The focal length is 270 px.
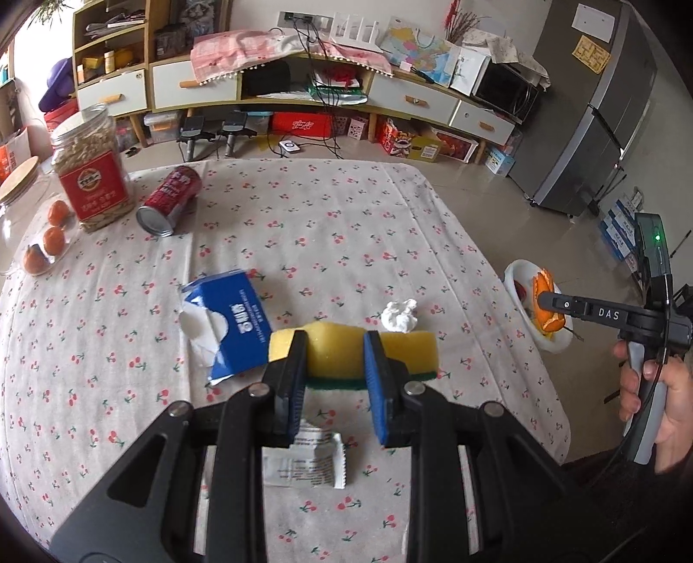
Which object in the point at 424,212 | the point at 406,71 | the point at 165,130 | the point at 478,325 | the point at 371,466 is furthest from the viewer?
the point at 406,71

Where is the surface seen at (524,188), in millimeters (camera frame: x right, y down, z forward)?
(1243, -553, 1367)

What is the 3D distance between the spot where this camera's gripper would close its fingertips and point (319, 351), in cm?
2.7

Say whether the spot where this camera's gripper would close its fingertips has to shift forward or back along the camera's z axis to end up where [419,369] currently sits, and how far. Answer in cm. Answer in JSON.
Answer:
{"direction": "back", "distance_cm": 1.9}

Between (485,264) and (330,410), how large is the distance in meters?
0.312

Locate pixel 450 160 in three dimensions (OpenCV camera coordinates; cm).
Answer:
(67.1, -65.4, 135.9)

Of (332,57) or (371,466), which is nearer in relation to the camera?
(371,466)

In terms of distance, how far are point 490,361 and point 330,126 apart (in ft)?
3.906

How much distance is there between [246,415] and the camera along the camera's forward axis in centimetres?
6.2

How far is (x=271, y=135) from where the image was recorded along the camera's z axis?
1076 mm

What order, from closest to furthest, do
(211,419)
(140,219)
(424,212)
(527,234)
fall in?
(211,419)
(140,219)
(424,212)
(527,234)

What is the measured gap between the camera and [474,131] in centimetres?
119.4

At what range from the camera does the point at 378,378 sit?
3.16 inches

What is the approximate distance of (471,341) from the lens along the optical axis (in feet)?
0.879

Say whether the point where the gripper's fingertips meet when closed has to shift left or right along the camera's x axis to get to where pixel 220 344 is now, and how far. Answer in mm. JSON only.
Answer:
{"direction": "left", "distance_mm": 93}

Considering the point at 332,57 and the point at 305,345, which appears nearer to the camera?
the point at 305,345

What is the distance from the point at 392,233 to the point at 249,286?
20.2cm

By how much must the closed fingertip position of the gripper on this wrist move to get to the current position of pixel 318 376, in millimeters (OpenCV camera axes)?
(-6, 8, -29)

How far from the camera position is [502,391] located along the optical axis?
0.768 feet

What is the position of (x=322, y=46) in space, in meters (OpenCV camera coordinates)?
(-0.052, -0.907, 0.785)

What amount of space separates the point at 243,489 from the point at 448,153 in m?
1.653

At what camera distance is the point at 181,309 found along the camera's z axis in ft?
0.725

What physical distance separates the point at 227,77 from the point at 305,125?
1.430 feet

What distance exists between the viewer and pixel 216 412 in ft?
0.220

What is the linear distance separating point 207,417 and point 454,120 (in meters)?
1.507

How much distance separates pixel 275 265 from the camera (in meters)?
0.280

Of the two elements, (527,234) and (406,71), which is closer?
(406,71)
